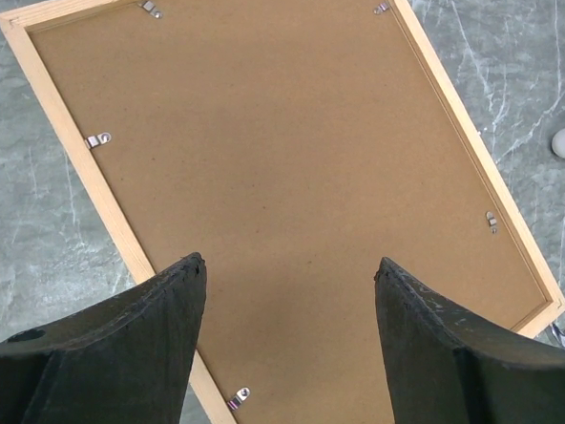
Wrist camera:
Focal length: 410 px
When the surface at [487, 293] and the surface at [24, 327] are compared by camera distance, the farther is the surface at [487, 293].
Weighing the surface at [200, 146] against the surface at [458, 129] for camera distance, the nearer is the surface at [200, 146].
From where the picture was taken, the brown backing board seen at [285, 175] is about 13.7 in away.
As far as I can tell, the surface at [326, 200] is 14.0 in from the camera.
From the lens, the surface at [333, 307] is about 13.7 in away.
